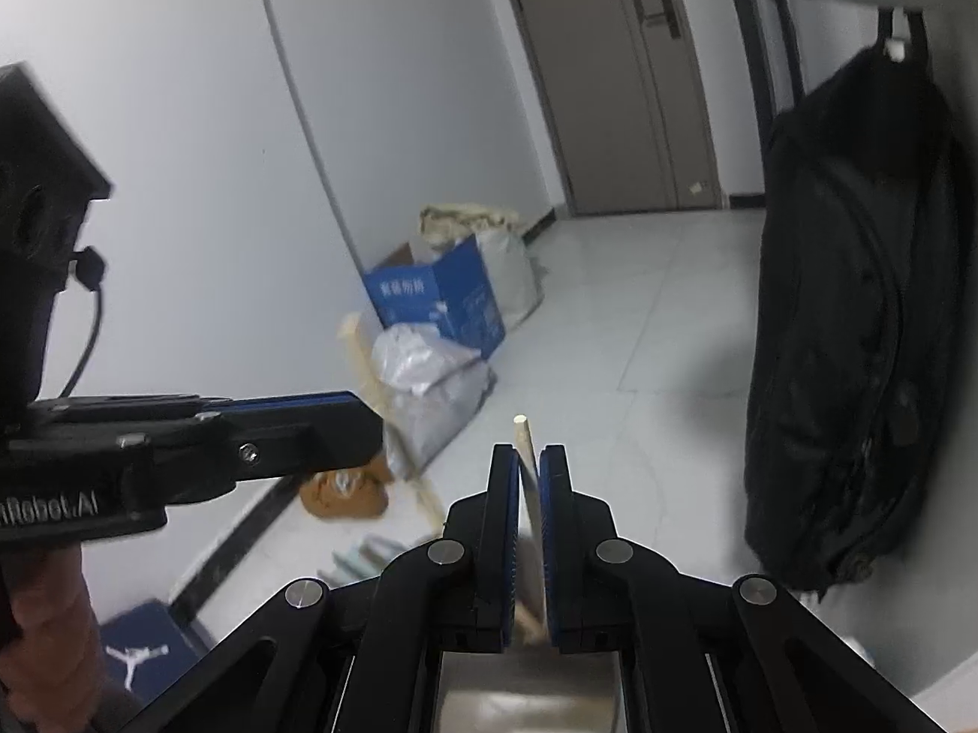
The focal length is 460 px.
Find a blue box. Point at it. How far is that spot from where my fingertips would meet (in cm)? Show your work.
Where the fingertips would meet: pixel (532, 467), depth ≈ 12.9 cm
Blue box: pixel (450, 295), depth ≈ 129.6 cm
Ahead = object depth - fingertip depth = 129.6 - 12.9 = 116.7 cm
Right of the fingertips ≈ -22.2 cm
Down from the fingertips ≈ -16.3 cm
Total distance = sqrt(ahead^2 + right^2 + down^2) = sqrt(116.7^2 + (-22.2)^2 + (-16.3)^2) = 119.9 cm
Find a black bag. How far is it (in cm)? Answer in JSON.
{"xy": [859, 301], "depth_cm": 19.7}
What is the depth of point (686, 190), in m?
2.185
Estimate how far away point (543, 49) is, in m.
2.047
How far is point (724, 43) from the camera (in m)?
1.652
